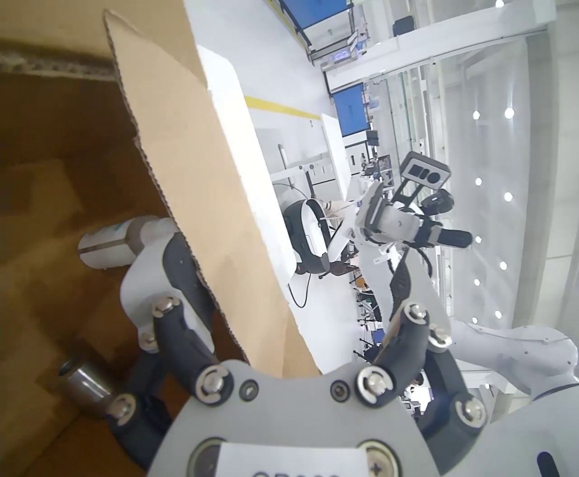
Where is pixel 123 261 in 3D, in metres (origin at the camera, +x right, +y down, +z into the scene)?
(-0.149, 0.020, 0.181)

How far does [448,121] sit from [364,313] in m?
5.180

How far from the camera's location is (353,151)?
9.254ft

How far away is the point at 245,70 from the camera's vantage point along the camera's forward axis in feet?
6.297

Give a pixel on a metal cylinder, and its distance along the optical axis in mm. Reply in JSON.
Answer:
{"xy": [84, 385], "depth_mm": 162}

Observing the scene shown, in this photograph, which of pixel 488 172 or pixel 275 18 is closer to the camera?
pixel 275 18

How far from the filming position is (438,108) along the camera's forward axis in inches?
202.21

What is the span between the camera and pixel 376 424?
5.2 centimetres

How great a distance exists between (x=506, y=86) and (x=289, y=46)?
13.851 feet

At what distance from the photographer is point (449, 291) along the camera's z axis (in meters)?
6.274

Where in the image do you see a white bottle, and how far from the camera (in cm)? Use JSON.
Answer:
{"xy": [108, 244], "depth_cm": 17.5}

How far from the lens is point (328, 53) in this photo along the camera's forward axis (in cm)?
436.9

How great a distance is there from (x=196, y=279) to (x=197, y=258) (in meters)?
0.012

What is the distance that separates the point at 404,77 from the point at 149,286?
6833mm

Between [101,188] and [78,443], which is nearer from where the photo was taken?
[78,443]

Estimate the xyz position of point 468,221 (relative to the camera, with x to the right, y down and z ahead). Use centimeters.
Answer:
(480.2, -48.6, 582.5)

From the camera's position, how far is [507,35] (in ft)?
10.090

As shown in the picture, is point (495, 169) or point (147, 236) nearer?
point (147, 236)

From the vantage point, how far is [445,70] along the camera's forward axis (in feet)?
15.374
